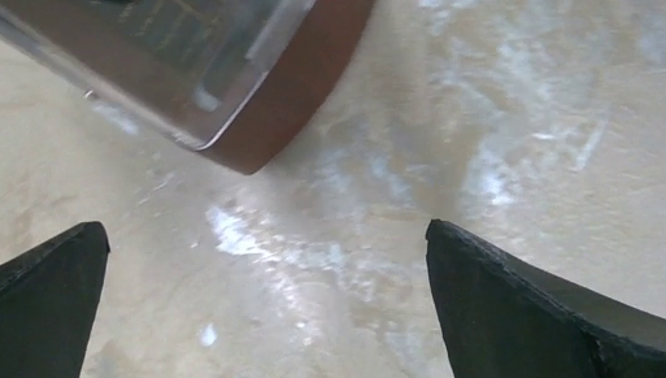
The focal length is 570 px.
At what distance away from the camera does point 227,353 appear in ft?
0.802

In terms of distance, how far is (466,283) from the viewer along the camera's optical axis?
0.411ft

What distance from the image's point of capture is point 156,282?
9.56 inches

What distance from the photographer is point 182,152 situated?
0.758 ft

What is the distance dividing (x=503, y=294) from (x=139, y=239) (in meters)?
0.176

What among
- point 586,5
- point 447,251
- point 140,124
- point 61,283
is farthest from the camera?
point 140,124

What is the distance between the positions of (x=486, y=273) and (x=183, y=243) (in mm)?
156

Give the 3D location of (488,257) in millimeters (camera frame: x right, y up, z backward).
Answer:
(31, -14, -117)

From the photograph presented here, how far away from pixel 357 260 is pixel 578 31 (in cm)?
11.6

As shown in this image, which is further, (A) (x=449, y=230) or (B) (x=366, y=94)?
(B) (x=366, y=94)

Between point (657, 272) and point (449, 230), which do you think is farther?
point (657, 272)

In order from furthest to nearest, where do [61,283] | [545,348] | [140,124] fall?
[140,124]
[61,283]
[545,348]

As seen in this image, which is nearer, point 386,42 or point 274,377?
point 386,42

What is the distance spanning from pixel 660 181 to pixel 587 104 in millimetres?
37

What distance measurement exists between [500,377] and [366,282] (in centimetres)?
12.4

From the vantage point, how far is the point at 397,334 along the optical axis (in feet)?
0.768

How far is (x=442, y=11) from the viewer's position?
0.690ft

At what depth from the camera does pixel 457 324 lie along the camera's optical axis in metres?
0.131

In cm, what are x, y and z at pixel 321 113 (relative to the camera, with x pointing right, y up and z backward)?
(-0.5, 3.0, -22.2)

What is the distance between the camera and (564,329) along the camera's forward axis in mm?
87

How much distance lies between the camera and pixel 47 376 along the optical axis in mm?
106

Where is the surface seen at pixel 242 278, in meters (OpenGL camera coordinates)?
(-0.039, -0.038, -0.238)

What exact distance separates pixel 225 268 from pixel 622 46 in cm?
17.1
